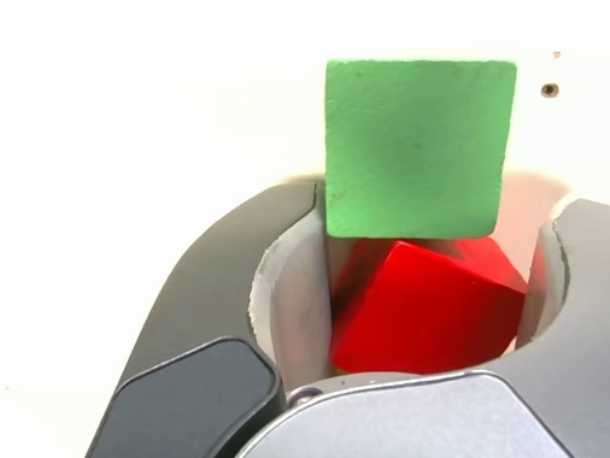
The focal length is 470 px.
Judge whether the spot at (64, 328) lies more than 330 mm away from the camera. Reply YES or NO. NO
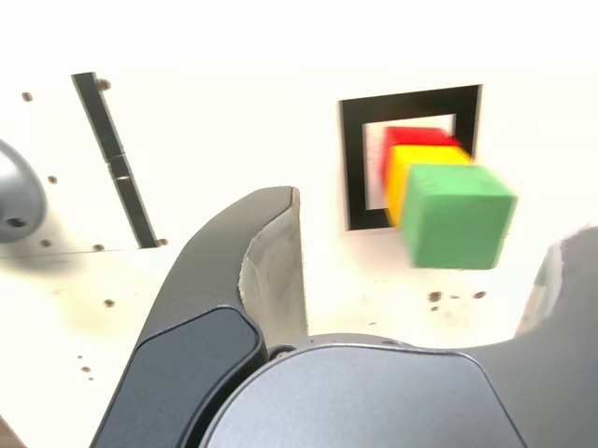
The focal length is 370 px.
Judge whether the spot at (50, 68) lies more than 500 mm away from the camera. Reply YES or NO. NO
